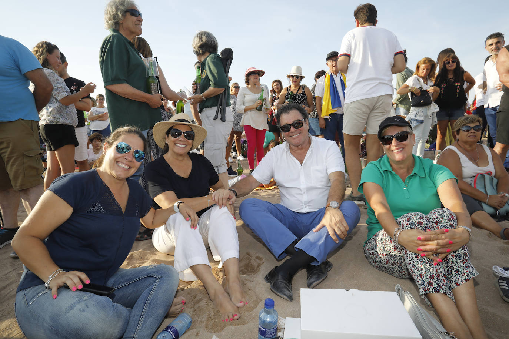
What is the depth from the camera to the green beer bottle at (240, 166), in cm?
679.7
